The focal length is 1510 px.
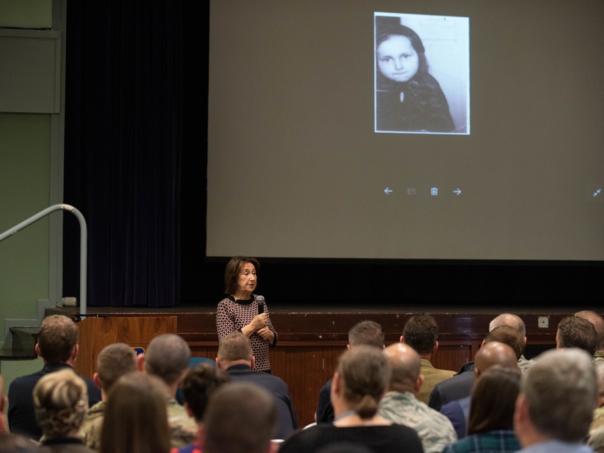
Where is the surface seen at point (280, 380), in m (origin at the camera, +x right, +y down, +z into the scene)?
(-0.09, 0.69, 6.70)

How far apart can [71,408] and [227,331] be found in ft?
17.4

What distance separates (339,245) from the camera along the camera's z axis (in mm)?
13139

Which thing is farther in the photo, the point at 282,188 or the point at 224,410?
the point at 282,188

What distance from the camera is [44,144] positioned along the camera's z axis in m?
12.4

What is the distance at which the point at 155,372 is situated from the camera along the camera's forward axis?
5214 millimetres

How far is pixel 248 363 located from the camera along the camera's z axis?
21.6 feet

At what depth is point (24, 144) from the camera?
487 inches

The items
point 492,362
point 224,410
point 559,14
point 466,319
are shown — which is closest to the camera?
point 224,410

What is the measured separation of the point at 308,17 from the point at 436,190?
191 centimetres

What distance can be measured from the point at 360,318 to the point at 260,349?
6.93ft

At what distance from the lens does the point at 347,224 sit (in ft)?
43.1

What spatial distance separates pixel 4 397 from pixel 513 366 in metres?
2.09

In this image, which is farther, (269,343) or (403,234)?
(403,234)

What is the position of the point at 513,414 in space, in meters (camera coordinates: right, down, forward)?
(0.61, 0.54, 4.34)

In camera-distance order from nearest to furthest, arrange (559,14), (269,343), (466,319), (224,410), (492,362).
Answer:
(224,410)
(492,362)
(269,343)
(466,319)
(559,14)

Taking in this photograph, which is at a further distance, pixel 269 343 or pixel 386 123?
pixel 386 123

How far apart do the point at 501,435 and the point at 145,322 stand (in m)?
6.74

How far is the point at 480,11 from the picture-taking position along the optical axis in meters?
13.5

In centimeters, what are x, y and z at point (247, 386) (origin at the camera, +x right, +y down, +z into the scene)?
(-11, 34, 317)

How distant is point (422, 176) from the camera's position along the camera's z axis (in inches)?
527

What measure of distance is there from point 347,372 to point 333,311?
7.45 meters

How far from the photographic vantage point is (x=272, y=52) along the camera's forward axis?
1300 cm
